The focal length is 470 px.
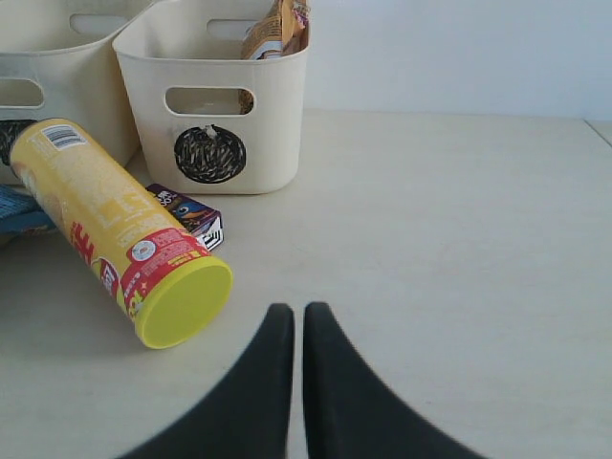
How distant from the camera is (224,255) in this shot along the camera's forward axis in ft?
1.356

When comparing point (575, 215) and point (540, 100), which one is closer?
point (575, 215)

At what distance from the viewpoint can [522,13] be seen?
1.895 feet

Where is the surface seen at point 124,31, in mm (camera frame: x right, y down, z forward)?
(-172, -171, 455)

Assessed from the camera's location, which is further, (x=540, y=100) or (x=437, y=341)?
(x=540, y=100)

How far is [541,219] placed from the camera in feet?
1.524

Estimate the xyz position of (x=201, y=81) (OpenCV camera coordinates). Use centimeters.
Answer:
(-8.7, -10.8, 40.1)

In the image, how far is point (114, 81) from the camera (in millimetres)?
459

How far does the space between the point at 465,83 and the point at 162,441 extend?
2.132ft

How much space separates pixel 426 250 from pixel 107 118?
33.3cm

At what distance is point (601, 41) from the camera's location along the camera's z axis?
59.1 centimetres

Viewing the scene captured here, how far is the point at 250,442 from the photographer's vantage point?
0.202 feet

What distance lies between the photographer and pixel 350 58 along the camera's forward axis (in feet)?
2.044

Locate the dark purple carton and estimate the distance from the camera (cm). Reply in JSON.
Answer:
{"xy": [186, 215], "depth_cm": 40.4}

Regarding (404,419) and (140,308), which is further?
(140,308)

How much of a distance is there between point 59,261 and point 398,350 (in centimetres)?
28.8

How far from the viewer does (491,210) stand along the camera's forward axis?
475mm

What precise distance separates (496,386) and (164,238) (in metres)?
0.241
